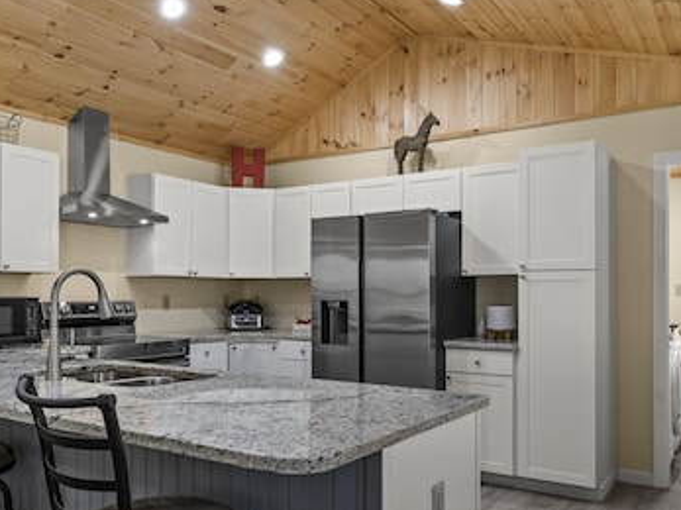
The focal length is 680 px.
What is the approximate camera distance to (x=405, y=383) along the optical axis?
453 centimetres

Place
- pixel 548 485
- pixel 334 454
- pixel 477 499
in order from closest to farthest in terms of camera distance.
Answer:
pixel 334 454, pixel 477 499, pixel 548 485

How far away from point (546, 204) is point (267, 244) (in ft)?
8.05

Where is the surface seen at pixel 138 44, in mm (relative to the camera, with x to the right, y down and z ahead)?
(-1317, -1358, 4503)

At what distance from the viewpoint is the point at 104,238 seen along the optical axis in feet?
17.1

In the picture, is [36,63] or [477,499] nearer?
[477,499]

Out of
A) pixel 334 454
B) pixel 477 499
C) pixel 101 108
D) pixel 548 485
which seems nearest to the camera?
pixel 334 454

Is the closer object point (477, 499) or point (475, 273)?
point (477, 499)

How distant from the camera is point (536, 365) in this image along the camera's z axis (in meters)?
4.25

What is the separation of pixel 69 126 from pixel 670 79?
13.2 feet

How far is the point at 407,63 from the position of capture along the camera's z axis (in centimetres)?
562

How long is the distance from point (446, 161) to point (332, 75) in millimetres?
1215

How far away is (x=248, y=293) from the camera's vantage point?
6351 millimetres

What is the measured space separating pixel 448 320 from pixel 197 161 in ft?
9.12

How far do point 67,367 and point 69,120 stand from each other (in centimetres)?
263

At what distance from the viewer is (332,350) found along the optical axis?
4.84 meters

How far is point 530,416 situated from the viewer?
4.24 m

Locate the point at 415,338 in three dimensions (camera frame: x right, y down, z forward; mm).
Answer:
(497, 565, 4505)

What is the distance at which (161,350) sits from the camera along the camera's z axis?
465cm

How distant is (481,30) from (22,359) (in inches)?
147

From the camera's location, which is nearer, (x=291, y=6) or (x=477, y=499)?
(x=477, y=499)

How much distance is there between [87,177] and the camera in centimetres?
466

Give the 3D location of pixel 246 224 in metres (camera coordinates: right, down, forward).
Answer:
(-0.81, -0.25, 5.81)
